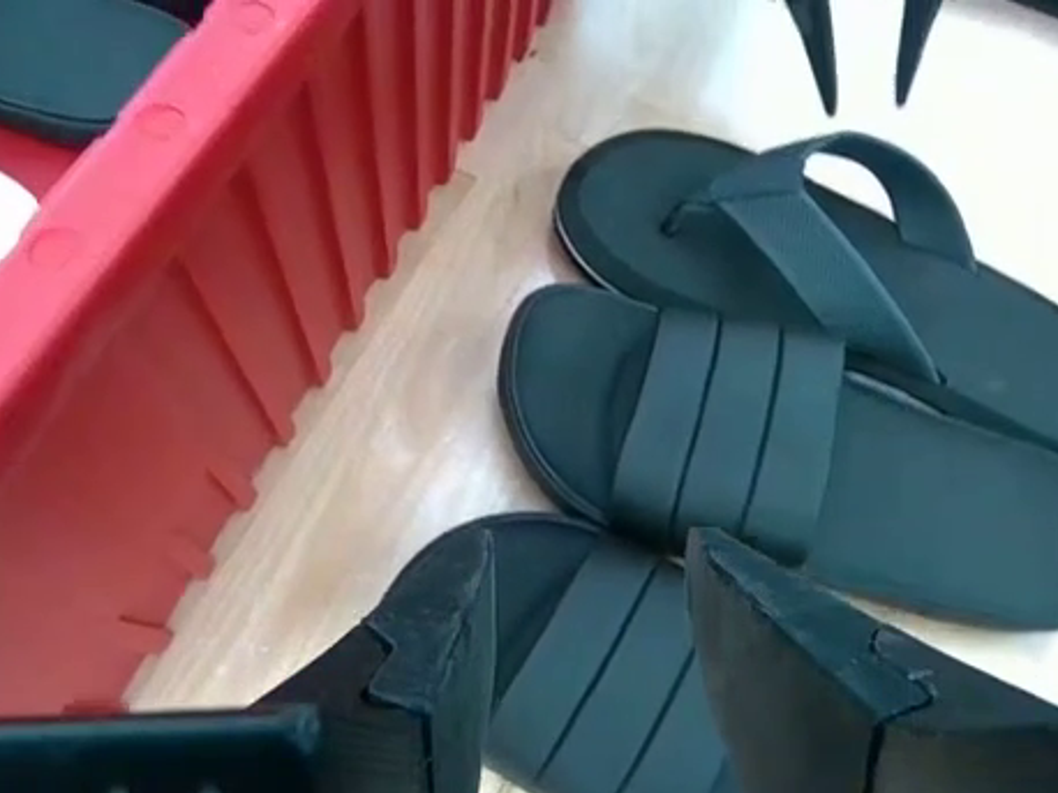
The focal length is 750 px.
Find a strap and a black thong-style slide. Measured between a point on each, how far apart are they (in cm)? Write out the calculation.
Strap: at (731, 435), depth ≈ 28.0 cm
Black thong-style slide: at (38, 65), depth ≈ 34.4 cm
Offset across the image ≈ 34.8 cm
Depth offset = 34.4 − 28.0 = 6.4 cm
Straight-line distance = √(offset across the image² + depth offset²) = √(34.8² + 6.4²) = 35.4 cm
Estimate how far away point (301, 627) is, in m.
0.301
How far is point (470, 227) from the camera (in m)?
0.375
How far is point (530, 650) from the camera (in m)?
0.258
